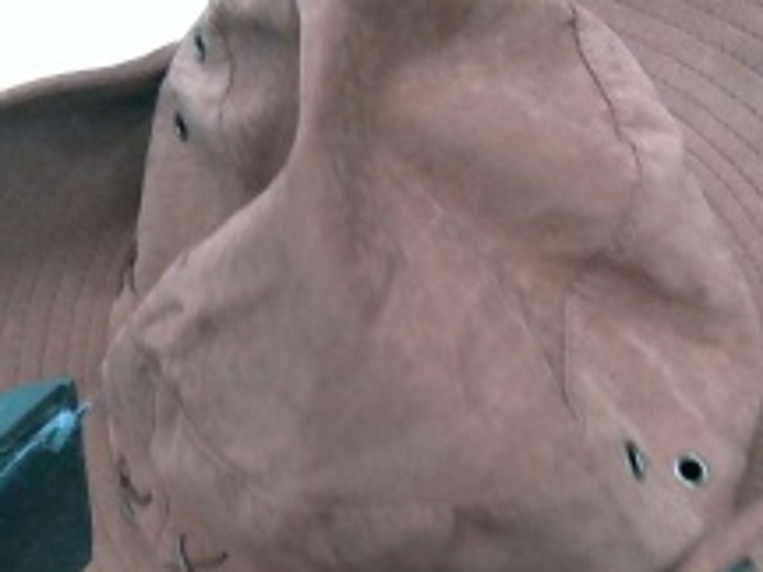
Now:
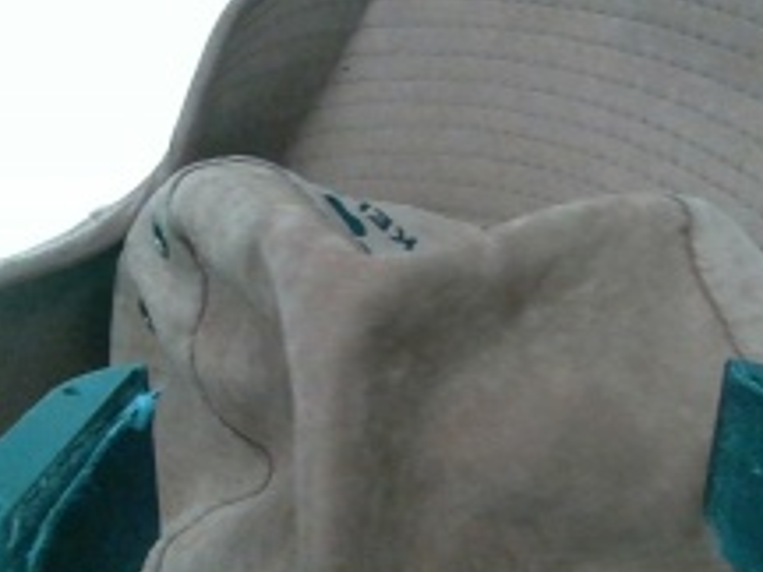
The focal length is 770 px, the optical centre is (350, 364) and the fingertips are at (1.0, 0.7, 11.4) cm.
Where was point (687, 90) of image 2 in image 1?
[599, 9]
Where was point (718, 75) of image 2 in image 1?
[627, 2]
